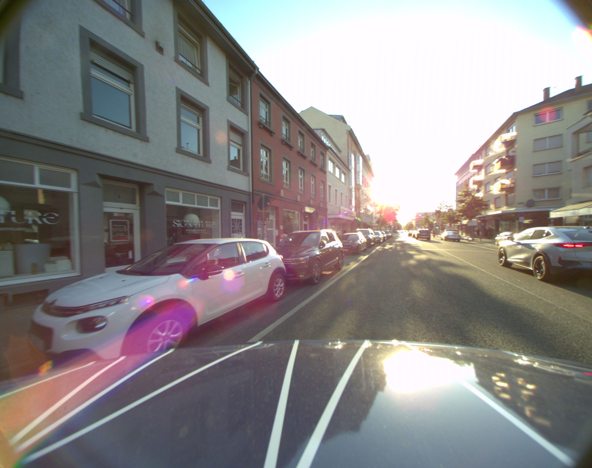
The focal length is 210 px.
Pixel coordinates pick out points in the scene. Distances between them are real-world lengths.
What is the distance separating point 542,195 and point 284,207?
33403 millimetres

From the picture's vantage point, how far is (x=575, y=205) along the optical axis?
1738cm

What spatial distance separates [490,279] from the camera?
678 cm

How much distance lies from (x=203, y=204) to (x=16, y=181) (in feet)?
14.7

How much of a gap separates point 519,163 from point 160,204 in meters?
39.1

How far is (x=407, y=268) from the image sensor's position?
913cm

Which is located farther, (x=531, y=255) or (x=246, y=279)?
(x=531, y=255)

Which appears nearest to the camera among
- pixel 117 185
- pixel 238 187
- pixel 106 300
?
pixel 106 300

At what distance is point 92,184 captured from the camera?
5168 mm

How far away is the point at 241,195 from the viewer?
390 inches

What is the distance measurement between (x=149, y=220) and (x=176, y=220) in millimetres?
4543

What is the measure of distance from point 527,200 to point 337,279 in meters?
33.8

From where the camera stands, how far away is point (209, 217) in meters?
9.55

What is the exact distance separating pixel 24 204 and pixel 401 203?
3954 cm

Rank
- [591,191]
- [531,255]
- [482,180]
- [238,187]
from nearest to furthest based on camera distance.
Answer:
[531,255]
[238,187]
[591,191]
[482,180]

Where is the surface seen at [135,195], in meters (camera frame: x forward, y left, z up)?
(6.43, 5.01, 1.25)

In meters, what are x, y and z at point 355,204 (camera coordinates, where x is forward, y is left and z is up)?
(33.68, -9.47, 5.18)

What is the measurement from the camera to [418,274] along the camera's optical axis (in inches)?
310

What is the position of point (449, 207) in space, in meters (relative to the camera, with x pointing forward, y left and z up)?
(48.74, -35.77, 6.81)

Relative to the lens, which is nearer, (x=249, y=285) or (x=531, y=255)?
(x=249, y=285)

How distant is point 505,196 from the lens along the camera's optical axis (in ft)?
96.9

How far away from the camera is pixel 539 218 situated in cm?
2548

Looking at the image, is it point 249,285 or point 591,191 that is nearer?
point 249,285
